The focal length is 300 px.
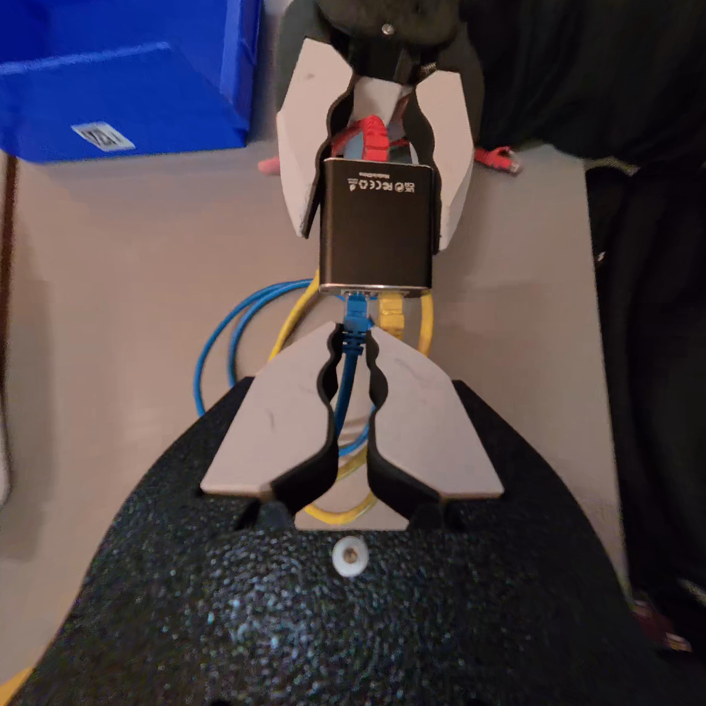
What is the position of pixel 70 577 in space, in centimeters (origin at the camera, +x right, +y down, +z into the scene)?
(-27.8, 22.1, 29.2)

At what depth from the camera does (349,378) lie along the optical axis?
141 millimetres

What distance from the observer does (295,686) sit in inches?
1.46

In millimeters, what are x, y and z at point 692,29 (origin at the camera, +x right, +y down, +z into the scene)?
(211, -201, 184)

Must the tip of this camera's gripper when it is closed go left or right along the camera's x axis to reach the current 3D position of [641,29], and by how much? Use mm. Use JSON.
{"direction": "right", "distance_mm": 182}

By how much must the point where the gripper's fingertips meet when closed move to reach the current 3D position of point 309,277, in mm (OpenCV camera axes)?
(-40, -60, 132)

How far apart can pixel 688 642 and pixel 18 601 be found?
2.031 feet

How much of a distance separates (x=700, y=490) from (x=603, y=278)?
6.95 inches

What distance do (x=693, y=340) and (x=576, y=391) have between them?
0.257 feet

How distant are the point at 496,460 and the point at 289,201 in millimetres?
133

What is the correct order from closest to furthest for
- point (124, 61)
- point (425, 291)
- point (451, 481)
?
point (451, 481) → point (425, 291) → point (124, 61)

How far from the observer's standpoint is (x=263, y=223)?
287 millimetres

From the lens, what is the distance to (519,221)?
248 mm

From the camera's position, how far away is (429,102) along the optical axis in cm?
14.7

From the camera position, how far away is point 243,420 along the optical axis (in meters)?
0.079

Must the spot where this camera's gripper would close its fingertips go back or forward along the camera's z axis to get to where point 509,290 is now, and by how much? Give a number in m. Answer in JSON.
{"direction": "forward", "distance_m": 0.102}

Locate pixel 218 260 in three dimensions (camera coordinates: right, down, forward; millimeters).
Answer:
(-132, -91, 292)

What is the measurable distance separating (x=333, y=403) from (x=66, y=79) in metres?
0.310

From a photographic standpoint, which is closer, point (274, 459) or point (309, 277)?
point (274, 459)

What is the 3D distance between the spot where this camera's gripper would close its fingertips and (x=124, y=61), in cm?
25.2

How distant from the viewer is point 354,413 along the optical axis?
25.8 centimetres

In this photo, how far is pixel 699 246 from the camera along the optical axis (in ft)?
0.749

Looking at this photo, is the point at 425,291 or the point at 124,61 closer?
the point at 425,291

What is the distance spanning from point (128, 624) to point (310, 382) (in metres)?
0.061

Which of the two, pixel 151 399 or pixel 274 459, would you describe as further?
pixel 151 399

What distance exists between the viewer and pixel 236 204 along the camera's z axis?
0.293m

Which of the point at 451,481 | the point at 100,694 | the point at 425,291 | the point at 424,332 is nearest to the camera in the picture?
the point at 100,694
